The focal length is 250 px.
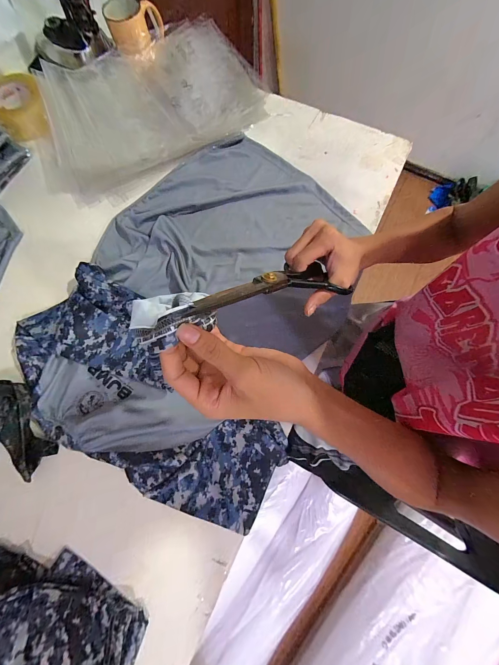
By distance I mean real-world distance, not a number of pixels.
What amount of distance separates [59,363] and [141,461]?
224mm

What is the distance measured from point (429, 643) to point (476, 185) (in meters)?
2.04

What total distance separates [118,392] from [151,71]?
0.67m

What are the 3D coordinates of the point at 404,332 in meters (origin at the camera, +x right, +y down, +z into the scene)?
(0.213, 0.001, 0.342)

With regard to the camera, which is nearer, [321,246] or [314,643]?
[321,246]

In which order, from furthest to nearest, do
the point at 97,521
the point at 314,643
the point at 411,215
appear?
the point at 411,215
the point at 314,643
the point at 97,521

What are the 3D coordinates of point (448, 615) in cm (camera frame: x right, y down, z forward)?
(71.1, 101.0, 88.9)

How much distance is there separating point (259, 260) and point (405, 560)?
1.23 m

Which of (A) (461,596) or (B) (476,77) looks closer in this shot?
(A) (461,596)

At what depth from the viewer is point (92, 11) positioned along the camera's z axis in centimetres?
53.4

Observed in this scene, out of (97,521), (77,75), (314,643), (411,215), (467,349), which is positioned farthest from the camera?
(411,215)

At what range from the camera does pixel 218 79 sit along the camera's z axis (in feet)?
1.67

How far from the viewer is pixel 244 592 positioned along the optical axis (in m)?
0.94

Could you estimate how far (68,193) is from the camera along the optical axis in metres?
0.52

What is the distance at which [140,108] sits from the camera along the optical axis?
521 mm

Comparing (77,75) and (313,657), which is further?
(313,657)

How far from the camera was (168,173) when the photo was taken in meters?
0.52

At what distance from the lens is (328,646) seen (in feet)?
3.17

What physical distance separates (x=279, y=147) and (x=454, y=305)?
0.48 m

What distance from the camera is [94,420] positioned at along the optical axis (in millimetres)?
399

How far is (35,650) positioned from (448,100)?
78.13 inches

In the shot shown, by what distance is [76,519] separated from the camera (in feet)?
1.22

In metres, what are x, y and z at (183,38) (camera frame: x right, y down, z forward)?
(-0.141, -0.627, 0.531)
